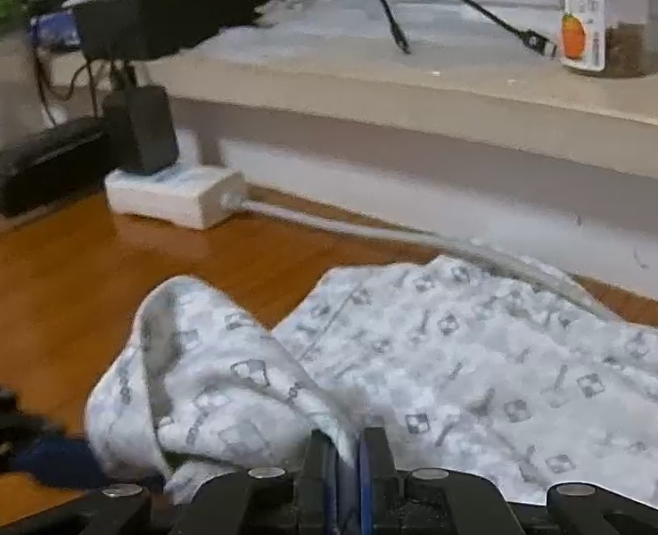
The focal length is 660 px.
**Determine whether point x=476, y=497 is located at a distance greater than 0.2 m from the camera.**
No.

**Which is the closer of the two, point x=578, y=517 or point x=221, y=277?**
That's point x=578, y=517.

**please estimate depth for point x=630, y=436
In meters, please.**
Close to 0.233 m.

